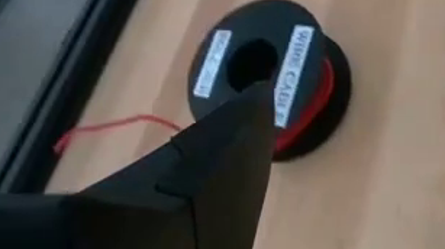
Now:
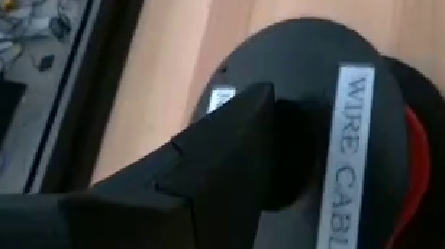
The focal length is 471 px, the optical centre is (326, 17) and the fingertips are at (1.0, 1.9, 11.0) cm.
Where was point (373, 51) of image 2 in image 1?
[314, 19]
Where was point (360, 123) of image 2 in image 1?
[301, 52]
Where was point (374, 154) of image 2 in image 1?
[306, 68]
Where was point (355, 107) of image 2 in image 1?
[300, 45]
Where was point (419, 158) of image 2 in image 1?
[327, 79]
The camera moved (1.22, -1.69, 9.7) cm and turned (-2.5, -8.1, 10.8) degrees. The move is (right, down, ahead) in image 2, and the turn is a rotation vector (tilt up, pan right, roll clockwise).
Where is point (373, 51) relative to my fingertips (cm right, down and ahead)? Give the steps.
In image 1: (314, 19)
Lens distortion: small
Without the rotation = (314, 19) rotated by (2.5, 8.1, -10.8) degrees = (379, -6)
Disparity in y = -6 - 51 = -57 px
Pixels from centre = -6 - 17 = -23 px
Depth = (focal length × move down - pixels from centre × move ahead) / disparity = (471 × (-1.69) - (-23) × 9.7) / (-57) = (-795.99 - (-223.1)) / (-57) = -572.89 / (-57) = 10.1 cm
Right of the camera = (x - centre x) × depth / focal length = (373 - 326) × 10.1 / 471 = 1.0 cm
Down from the camera = (y - centre y) × depth / focal length = (51 - 17) × 10.1 / 471 = 0.7 cm
Offset = (right, down, depth) - fingertips = (1.0, 0.7, 10.1) - (1.0, 1.9, 11.0) = (0.0, -1.2, -0.9) cm
Between the fingers? maybe
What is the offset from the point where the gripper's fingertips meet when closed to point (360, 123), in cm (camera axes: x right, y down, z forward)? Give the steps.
In image 1: (301, 52)
Lens distortion: small
Without the rotation = (301, 52) rotated by (2.5, 8.1, -10.8) degrees = (372, 29)
Disparity in y = 29 - 123 = -94 px
Pixels from centre = 29 - 17 = 12 px
Depth = (focal length × move down - pixels from centre × move ahead) / disparity = (471 × (-1.69) - 12 × 9.7) / (-94) = (-795.99 - 116.4) / (-94) = -912.39 / (-94) = 9.7 cm
Right of the camera = (x - centre x) × depth / focal length = (360 - 326) × 9.7 / 471 = 0.7 cm
Down from the camera = (y - centre y) × depth / focal length = (123 - 17) × 9.7 / 471 = 2.2 cm
Offset = (right, down, depth) - fingertips = (0.7, 2.2, 9.7) - (1.0, 1.9, 11.0) = (-0.3, 0.3, -1.3) cm
Between the fingers? yes
